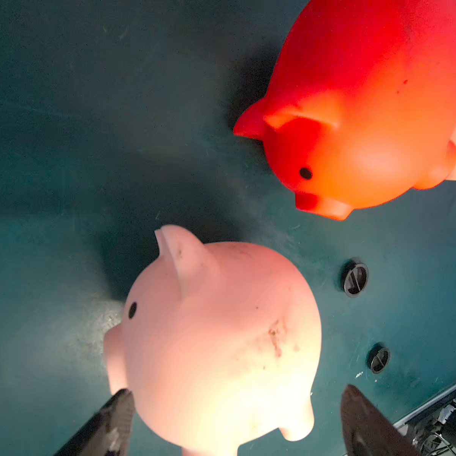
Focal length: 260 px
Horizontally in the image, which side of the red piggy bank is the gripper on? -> left
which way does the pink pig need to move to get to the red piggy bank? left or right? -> right
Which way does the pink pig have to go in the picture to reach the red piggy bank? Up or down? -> up
